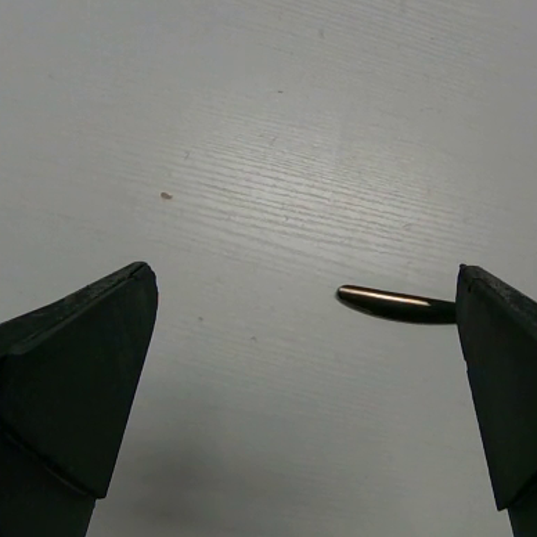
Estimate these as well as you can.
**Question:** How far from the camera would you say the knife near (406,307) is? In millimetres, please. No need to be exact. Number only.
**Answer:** 350

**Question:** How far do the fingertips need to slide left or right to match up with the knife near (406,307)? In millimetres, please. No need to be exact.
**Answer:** right by 58

